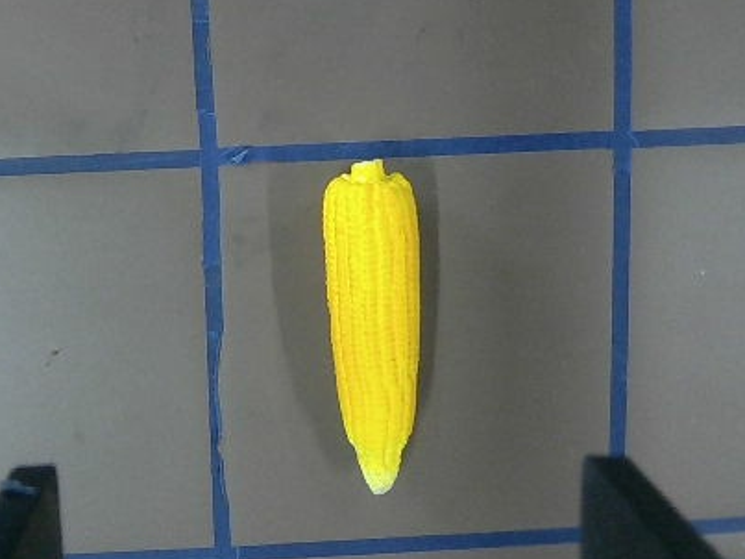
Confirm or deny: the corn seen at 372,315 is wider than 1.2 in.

yes

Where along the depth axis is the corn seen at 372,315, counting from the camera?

The corn seen at 372,315 sits about 45.4 cm away.

